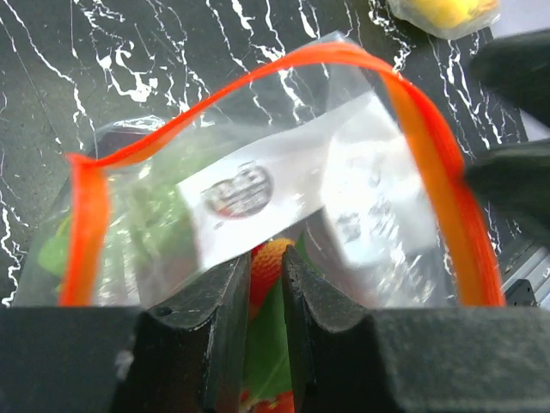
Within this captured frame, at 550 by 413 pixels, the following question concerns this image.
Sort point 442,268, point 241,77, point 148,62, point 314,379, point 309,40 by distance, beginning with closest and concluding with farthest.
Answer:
point 314,379, point 148,62, point 241,77, point 309,40, point 442,268

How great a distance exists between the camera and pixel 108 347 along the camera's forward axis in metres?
0.031

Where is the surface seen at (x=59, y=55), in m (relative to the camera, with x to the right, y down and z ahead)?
(-0.141, -0.103, 0.223)

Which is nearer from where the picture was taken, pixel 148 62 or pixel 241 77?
pixel 148 62

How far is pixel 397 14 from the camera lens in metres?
0.380

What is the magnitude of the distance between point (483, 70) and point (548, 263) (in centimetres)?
53.1

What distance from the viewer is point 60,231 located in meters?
0.209

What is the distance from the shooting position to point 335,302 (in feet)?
0.267

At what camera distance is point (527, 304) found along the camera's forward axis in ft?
1.473

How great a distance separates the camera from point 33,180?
20.9cm

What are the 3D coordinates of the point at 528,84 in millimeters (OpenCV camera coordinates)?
(89, -43, 114)

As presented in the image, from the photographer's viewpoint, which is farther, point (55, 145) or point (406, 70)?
point (406, 70)

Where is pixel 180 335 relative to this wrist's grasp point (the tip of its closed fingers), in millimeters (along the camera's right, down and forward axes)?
(-9, -3, -107)

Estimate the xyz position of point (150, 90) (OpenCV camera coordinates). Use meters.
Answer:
(-0.088, -0.088, 0.250)

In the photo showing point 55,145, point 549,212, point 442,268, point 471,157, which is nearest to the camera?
point 549,212

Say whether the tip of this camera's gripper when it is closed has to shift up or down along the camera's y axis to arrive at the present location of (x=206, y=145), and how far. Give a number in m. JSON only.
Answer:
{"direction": "up", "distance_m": 0.067}

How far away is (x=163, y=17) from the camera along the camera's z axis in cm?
26.1

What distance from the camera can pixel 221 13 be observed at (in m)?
0.285

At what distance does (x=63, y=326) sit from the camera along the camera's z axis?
3.2 centimetres

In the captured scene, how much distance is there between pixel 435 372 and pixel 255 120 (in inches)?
10.85

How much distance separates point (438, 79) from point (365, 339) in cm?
47.4

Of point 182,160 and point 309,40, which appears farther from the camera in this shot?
point 309,40

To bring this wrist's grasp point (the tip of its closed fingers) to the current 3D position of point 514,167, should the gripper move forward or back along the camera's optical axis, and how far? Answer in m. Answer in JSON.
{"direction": "back", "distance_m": 0.044}

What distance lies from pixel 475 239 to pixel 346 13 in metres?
0.316

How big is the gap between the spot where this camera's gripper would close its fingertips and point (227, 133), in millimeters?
150

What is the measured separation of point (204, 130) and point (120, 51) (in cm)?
8.1
